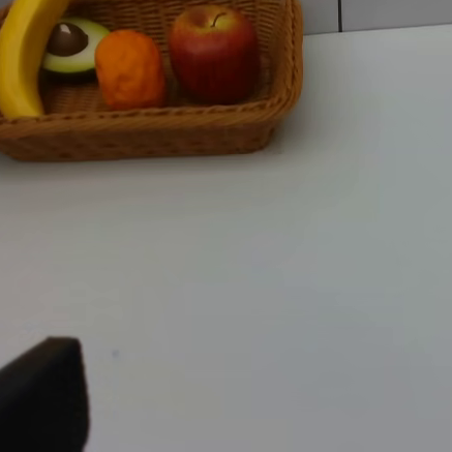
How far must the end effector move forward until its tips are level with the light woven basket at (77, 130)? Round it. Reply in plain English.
Around 15 inches to go.
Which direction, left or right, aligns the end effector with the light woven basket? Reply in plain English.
Should be left.
